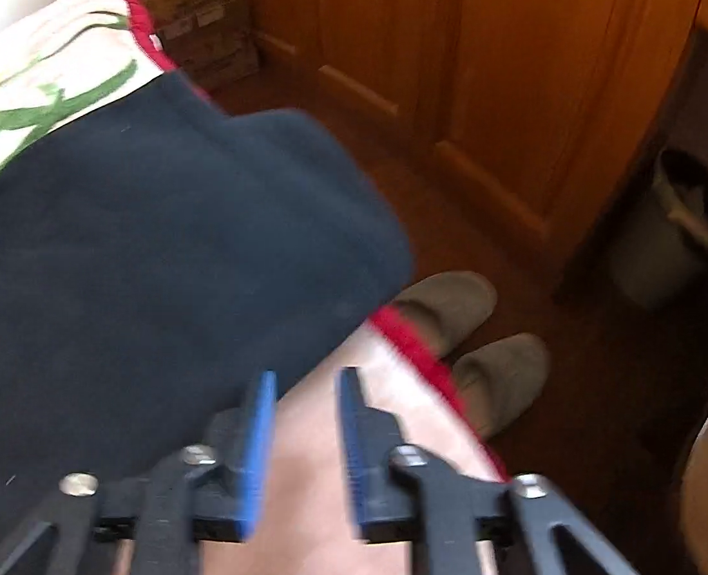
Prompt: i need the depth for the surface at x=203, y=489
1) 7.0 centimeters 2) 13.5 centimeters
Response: 1

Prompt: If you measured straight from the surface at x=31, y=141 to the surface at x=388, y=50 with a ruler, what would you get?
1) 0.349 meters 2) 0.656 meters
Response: 2

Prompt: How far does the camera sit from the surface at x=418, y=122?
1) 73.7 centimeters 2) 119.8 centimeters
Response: 1

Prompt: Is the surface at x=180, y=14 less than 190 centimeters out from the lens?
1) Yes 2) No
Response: 1

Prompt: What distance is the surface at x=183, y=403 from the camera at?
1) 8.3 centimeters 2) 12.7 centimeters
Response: 2

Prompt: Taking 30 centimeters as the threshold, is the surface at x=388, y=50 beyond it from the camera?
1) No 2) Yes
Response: 2

